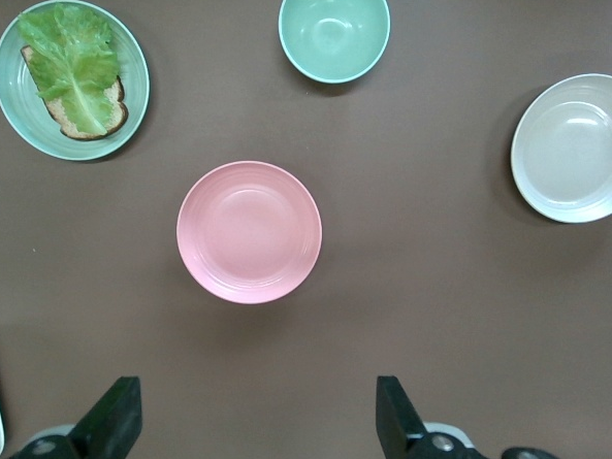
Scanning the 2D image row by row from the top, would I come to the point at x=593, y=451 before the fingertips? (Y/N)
N

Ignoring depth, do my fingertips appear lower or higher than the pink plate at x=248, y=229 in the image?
lower

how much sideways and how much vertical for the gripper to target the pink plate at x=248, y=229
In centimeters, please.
4.2 centimeters left; 3.4 centimeters up

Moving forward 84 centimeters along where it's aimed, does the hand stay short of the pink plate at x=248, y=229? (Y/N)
N

